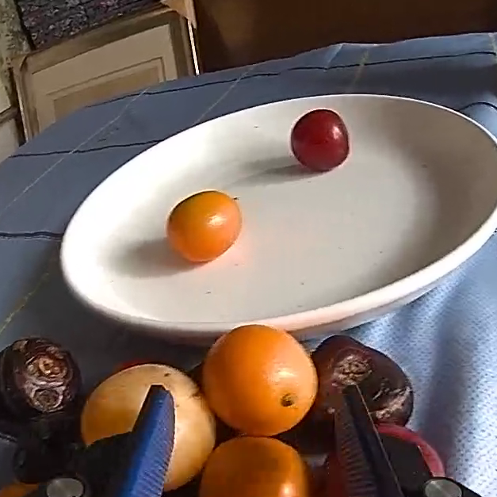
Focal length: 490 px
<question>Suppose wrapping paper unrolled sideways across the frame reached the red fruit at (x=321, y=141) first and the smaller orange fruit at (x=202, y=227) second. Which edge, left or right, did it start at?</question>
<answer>Right.</answer>
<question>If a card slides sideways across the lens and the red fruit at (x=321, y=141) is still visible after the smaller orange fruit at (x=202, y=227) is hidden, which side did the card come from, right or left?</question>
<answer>Left.</answer>
